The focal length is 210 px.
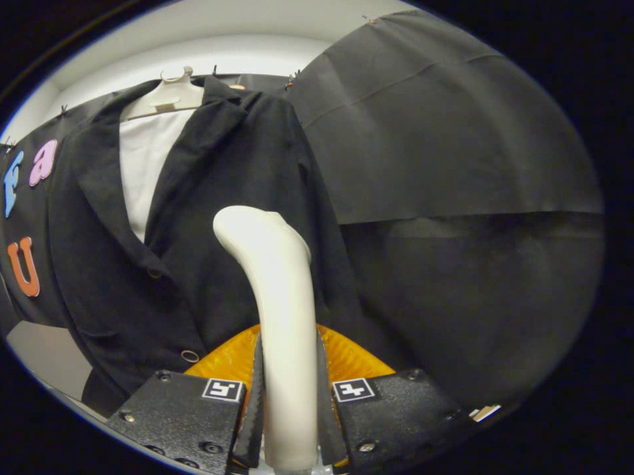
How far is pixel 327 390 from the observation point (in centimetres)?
6.5

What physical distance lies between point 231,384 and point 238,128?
0.280m

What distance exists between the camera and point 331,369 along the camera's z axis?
85mm

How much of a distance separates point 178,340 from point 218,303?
0.072 metres

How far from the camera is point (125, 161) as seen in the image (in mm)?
155

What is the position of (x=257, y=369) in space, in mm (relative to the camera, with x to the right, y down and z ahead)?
(-26, 73, 80)

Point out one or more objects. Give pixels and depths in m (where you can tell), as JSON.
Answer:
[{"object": "dark jacket", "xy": [218, 181], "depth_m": 0.207}, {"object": "pale hanger", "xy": [166, 99]}, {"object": "white shirt", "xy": [146, 165], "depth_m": 0.171}, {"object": "white steamer", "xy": [276, 310]}]

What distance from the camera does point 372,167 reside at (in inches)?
18.25

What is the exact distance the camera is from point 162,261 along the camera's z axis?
0.562 ft

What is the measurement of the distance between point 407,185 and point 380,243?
16.9 cm

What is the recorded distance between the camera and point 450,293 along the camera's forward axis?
356mm

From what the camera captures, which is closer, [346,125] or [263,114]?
[263,114]

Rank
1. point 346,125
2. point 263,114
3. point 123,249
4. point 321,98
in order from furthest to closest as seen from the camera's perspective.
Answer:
point 321,98
point 346,125
point 263,114
point 123,249

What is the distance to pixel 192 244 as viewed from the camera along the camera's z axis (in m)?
0.192

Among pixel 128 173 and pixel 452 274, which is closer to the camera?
pixel 128 173

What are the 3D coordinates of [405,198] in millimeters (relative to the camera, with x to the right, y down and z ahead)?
(187, -92, 410)

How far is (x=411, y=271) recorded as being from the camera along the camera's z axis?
0.430m

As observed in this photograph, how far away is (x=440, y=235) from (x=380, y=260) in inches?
6.86
